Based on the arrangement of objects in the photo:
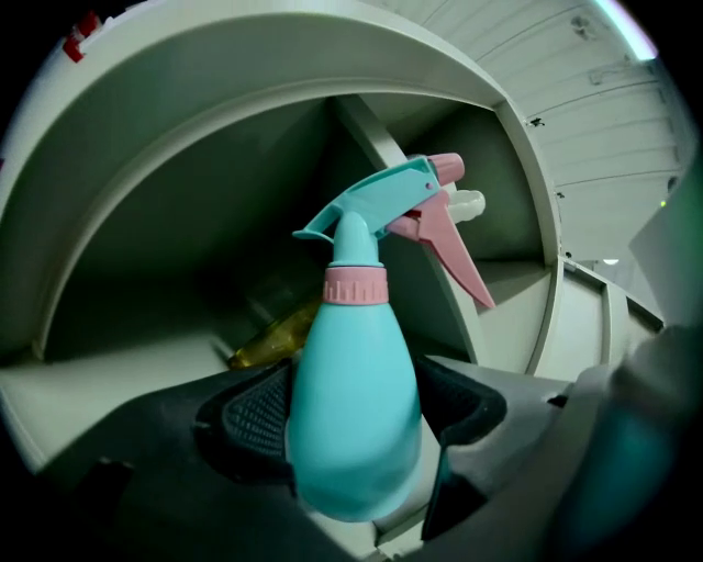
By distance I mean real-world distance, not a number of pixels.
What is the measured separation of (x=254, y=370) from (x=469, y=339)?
17.1cm

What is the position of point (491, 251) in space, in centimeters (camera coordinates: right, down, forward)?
(28.1, -5.5, 27.8)

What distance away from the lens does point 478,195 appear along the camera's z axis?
0.11 m

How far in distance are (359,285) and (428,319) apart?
0.14 metres

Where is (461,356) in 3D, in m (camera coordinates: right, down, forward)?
(0.121, 0.086, 0.156)

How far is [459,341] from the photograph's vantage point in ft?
0.49

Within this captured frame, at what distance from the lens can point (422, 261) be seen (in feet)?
0.41

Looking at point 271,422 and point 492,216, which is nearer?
point 271,422

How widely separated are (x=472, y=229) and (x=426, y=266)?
261 mm

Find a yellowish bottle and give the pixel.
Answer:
(276,339)

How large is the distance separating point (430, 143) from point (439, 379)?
35.7 centimetres

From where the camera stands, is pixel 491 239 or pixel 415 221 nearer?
pixel 415 221

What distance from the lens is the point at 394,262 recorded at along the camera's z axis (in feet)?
0.53

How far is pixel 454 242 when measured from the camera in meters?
0.07

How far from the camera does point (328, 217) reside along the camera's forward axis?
8.9cm

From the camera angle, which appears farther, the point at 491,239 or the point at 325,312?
the point at 491,239

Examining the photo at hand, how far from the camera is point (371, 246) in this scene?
74mm

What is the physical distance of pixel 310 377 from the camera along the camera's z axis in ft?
0.20
